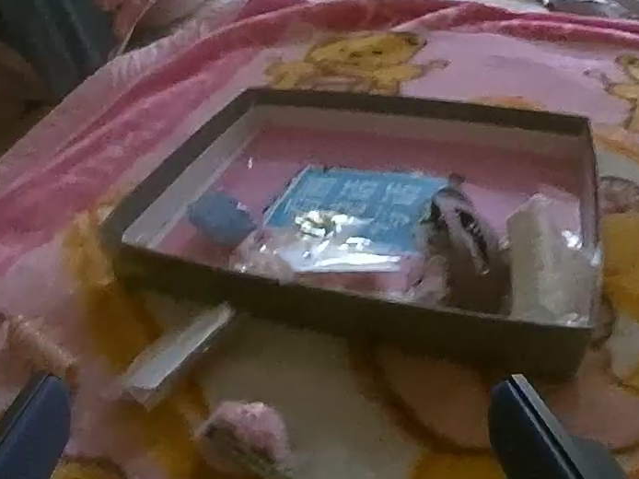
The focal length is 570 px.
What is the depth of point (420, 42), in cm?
63.5
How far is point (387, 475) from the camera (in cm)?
23.1
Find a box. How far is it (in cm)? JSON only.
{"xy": [521, 154], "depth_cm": 41.5}
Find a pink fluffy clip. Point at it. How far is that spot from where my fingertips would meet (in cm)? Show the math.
Where the fingertips would meet: at (282, 385), depth ~ 12.9 cm
Pink fluffy clip: at (245, 437), depth ~ 22.9 cm
Ahead = object depth - fingertip depth = 22.9 - 12.9 = 10.0 cm
Right of the fingertips ~ -1.5 cm
Down from the fingertips ~ 5.2 cm
Distance = sqrt(ahead**2 + right**2 + down**2) = sqrt(10.0**2 + (-1.5)**2 + 5.2**2) = 11.4 cm
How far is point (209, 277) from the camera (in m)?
0.320
